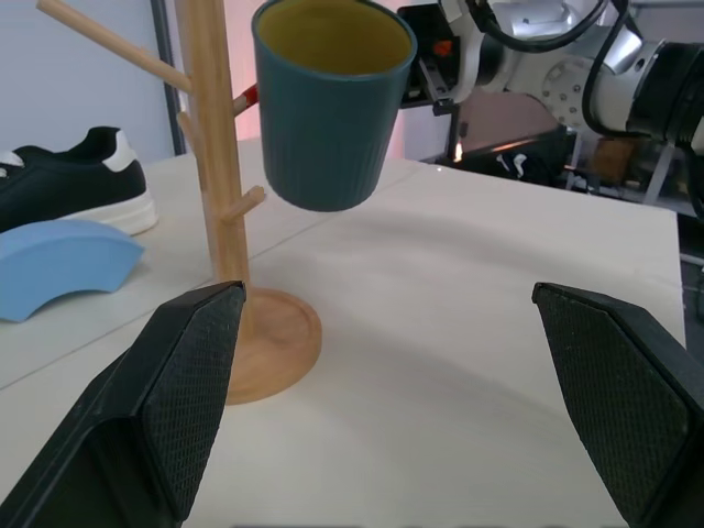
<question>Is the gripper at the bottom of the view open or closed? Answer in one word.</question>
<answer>Open</answer>
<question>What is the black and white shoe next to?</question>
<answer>The shoe is next to a light blue curved object on the table.</answer>
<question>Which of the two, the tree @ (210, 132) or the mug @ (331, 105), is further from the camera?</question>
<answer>It's the tree.</answer>
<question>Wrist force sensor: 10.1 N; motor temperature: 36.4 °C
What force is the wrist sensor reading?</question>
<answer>The wrist force sensor reads 10.1 N.</answer>
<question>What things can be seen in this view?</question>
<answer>There is a mug, a wooden stand with pegs, a black and white shoe, a light blue curved object, a white table, a robot arm and two black gripper fingers.</answer>
